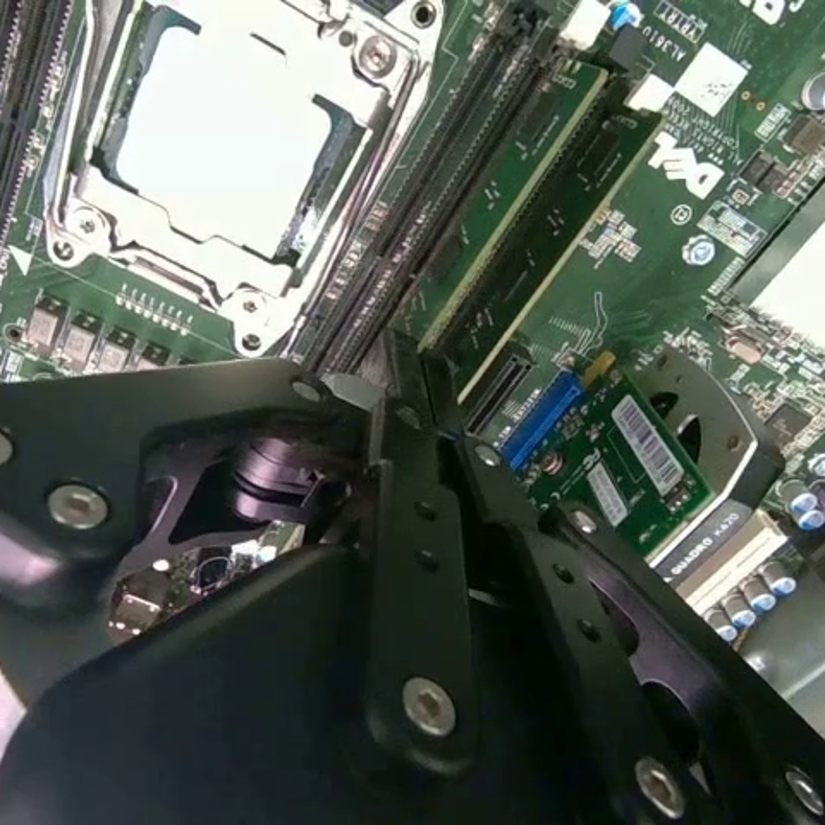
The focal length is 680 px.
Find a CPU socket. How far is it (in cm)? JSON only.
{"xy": [239, 129], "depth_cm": 16.0}
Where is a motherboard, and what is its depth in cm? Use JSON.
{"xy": [131, 224], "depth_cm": 17.4}
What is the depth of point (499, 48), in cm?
15.5
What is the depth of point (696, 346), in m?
0.19
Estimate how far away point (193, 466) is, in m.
0.10
